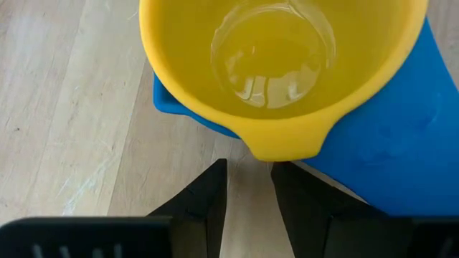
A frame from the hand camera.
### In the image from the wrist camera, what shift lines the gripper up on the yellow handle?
0.5cm right; 3.0cm up.

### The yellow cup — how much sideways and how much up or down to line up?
0.8cm right; 4.8cm up.

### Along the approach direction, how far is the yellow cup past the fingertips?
1.3cm.

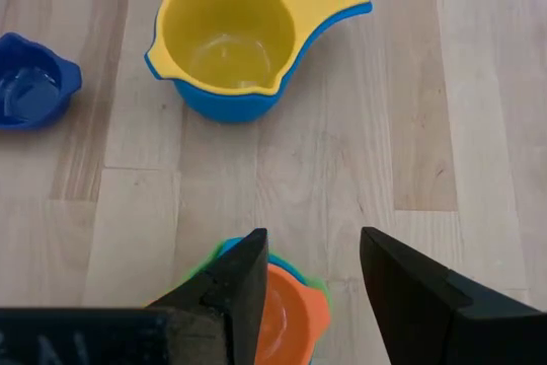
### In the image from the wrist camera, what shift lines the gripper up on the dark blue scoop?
16.7cm left; 4.6cm up.

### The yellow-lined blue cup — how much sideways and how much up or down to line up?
4.4cm left; 6.7cm up.

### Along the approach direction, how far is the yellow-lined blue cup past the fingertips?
14.0cm.

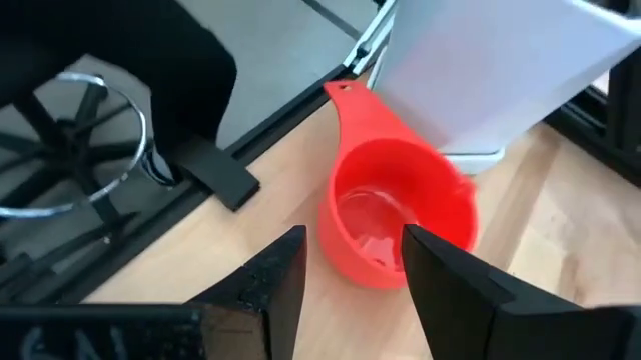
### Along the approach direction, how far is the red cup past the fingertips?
10.9cm.

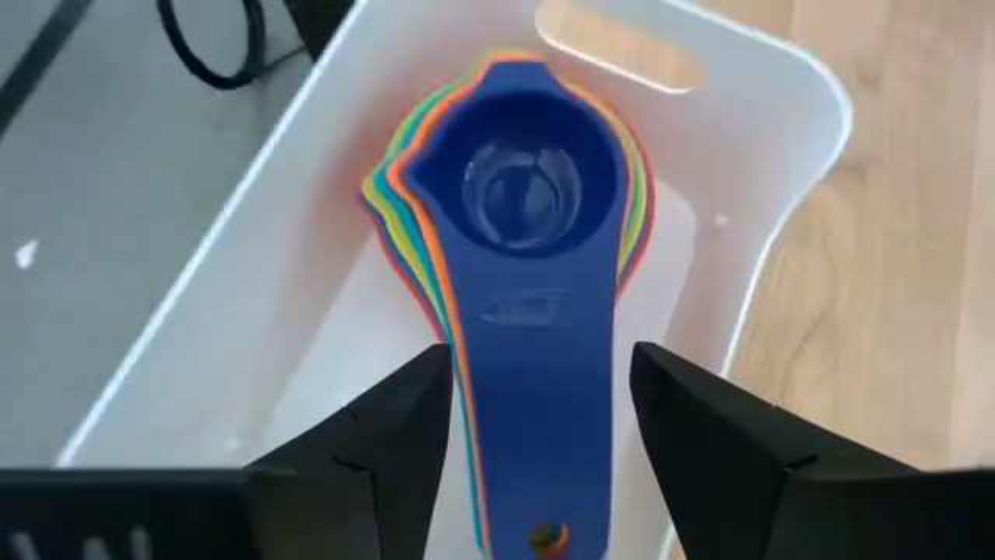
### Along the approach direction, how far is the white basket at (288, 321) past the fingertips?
7.0cm.

